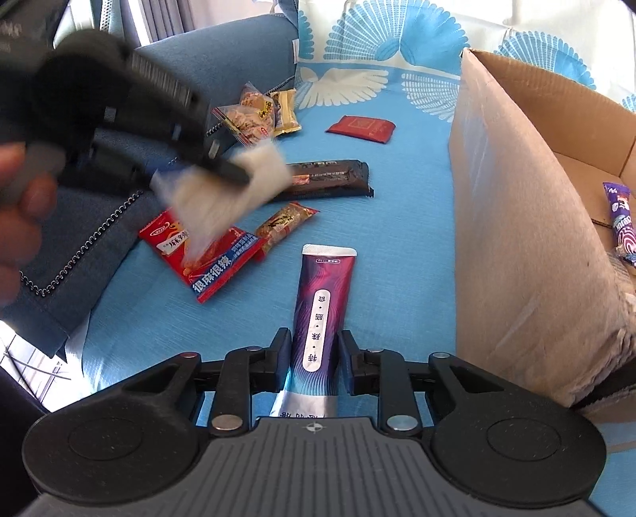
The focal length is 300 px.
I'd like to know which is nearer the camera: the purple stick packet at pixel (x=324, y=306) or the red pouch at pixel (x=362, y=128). purple stick packet
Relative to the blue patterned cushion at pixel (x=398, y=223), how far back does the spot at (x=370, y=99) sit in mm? 190
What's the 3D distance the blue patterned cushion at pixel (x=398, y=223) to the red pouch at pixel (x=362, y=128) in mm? 170
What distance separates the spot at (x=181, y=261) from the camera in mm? 218
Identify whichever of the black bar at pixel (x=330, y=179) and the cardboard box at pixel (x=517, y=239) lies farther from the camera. black bar
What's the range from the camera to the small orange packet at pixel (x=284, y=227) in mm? 232
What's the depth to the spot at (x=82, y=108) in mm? 84
